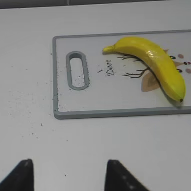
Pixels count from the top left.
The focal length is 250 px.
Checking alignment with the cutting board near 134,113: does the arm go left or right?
Right.
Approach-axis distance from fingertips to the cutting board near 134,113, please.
About 283 mm.
